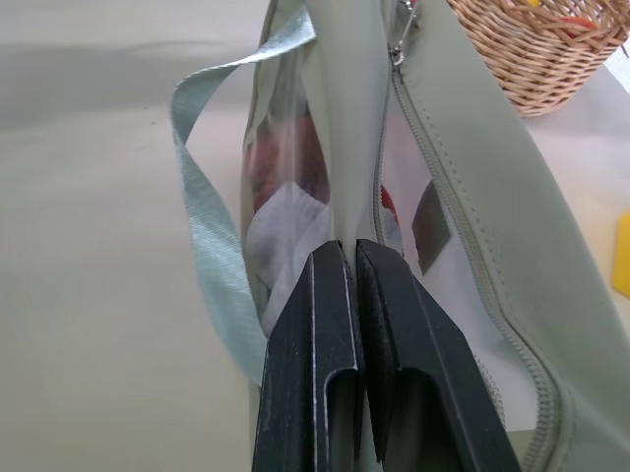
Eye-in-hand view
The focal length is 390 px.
What's the depth of pixel (411, 329) in this frame? Measure in mm. Tell me briefly.

Maybe 63mm.

How far from the camera would you say pixel (589, 66) is? Measure in mm. Tell me briefly.

Around 410mm.

Camera distance of pixel (489, 252)? Measure in mm. Tell me briefly.

It's about 88mm away.

Which one is closer up, pixel (456, 226) or pixel (599, 44)? Tell me briefly.

The nearer one is pixel (456, 226).

How far is pixel (363, 269) from where the picture was taken? Measure in mm. Tell me briefly.

79mm or so.

Please tell me the depth of pixel (440, 194) as seen from the camera. Measure in mm. Tell me briefly.

About 96mm from the camera.

Estimate the distance that separates pixel (363, 269) and pixel (589, 66). Measure in mm. Tell me briefly.

Looks like 477mm.

Give me the direct distance from pixel (456, 226) to pixel (411, 329). Measure in mm. Tell me briefly.

About 39mm apart.

